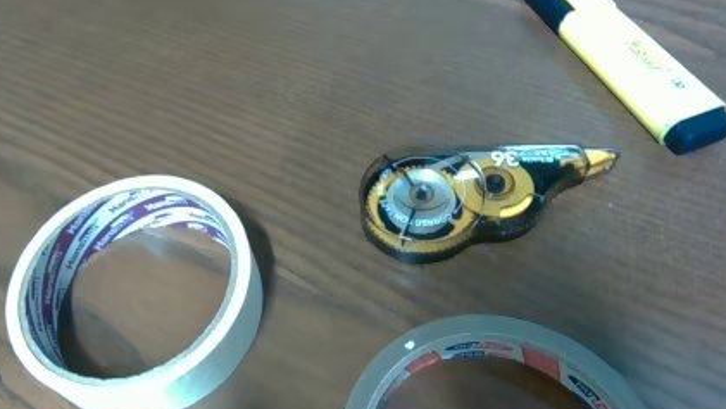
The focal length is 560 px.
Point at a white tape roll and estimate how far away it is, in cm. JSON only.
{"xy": [152, 201], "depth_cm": 22.6}
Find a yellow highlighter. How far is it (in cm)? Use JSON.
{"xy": [675, 104], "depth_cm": 21.6}
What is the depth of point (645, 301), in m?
0.190
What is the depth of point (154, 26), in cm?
31.0
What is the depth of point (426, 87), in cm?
25.6
